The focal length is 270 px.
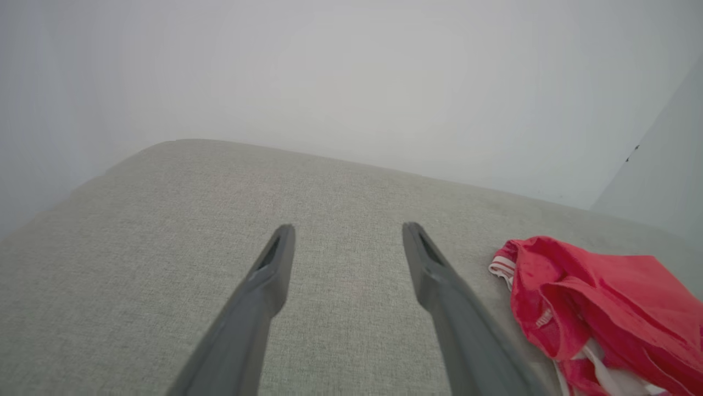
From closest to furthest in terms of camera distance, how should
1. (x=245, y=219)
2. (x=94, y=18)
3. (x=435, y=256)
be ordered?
(x=435, y=256) < (x=245, y=219) < (x=94, y=18)

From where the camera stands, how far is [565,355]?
18.5cm

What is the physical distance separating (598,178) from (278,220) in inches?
32.44

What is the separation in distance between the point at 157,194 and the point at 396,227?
0.902 ft

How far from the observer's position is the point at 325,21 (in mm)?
496

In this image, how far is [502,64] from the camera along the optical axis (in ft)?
1.775

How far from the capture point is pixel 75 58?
0.520 metres

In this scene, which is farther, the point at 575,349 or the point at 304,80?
the point at 304,80

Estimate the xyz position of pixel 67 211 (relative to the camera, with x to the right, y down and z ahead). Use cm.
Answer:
(-29.4, 2.3, 26.7)

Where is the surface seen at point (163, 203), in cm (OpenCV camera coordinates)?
(-20.5, 1.5, 29.2)

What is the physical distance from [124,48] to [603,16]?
94.2cm

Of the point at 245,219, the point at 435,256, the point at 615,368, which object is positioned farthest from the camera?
the point at 245,219

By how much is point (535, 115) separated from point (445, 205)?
0.404m

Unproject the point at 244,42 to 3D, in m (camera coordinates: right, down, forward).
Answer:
(-0.206, -0.283, 0.516)

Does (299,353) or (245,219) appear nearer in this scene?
(299,353)

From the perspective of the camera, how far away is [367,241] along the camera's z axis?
11.18 inches

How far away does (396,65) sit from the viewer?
1.771ft

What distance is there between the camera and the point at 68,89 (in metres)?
0.551

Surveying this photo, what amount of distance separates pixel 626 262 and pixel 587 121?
0.489m

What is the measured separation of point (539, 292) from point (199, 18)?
653 millimetres

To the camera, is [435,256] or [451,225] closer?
[435,256]

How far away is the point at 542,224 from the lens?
15.12 inches

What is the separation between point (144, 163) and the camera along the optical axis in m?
0.372
